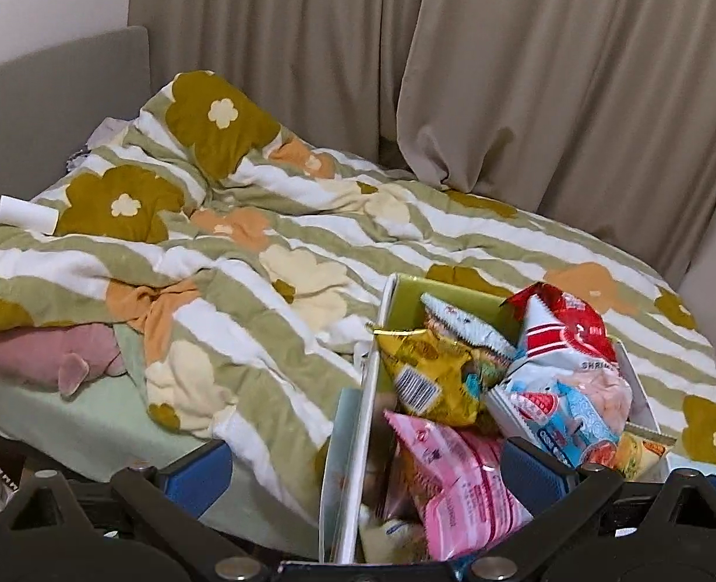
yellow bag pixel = (433,377)
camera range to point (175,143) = 975 millimeters
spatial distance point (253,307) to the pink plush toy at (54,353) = 334 millimeters
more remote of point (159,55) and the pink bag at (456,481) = point (159,55)
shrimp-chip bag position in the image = (572,337)
